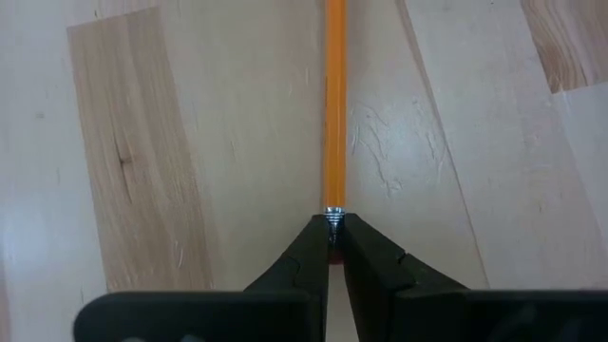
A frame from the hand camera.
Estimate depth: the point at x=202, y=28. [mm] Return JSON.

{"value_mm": 108}

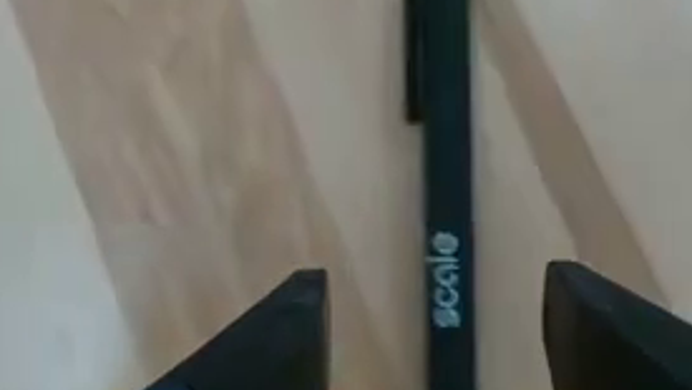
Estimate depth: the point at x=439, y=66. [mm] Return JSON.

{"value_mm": 167}

